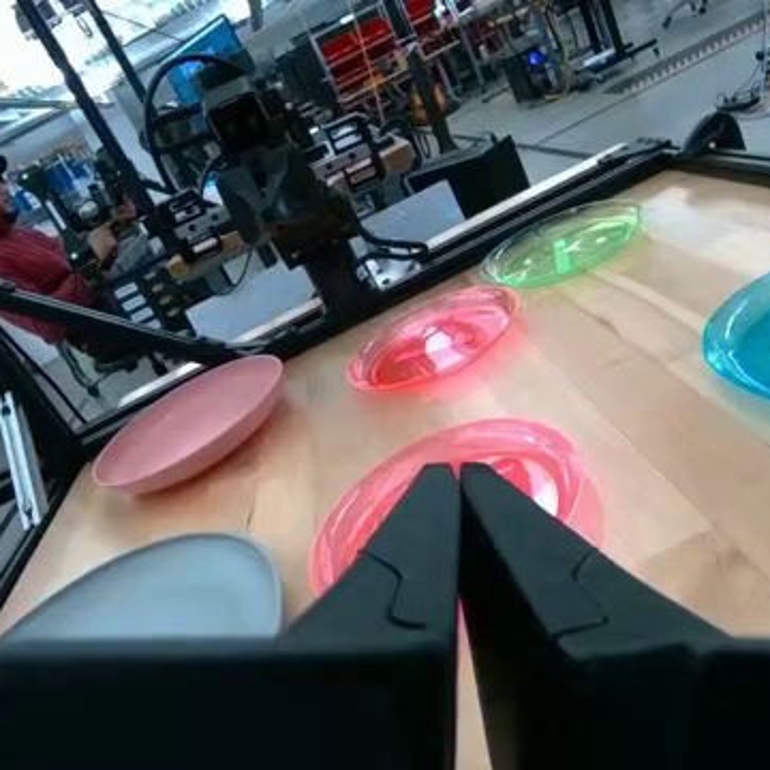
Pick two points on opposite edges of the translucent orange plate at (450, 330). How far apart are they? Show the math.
Actual size ≈ 15.7 cm
Edge pixels: (352, 382), (516, 299)
Apparent size = √((516 − 352)² + (382 − 299)²) = 184 px
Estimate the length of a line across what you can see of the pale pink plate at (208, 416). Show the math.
Actual size ≈ 19.2 cm
Edge pixels: (102, 487), (280, 368)
Apparent size = √((280 − 102)² + (487 − 368)²) = 214 px
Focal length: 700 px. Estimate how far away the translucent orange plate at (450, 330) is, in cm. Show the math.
Depth = focal length × actual size / apparent size = 700 × 15.7 / 184 = 59.7 cm
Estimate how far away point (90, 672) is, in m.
0.035
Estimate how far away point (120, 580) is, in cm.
47.9
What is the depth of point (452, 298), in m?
0.660
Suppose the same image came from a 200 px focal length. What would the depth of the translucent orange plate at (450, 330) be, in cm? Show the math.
Depth = focal length × actual size / apparent size = 200 × 15.7 / 184 = 17.1 cm
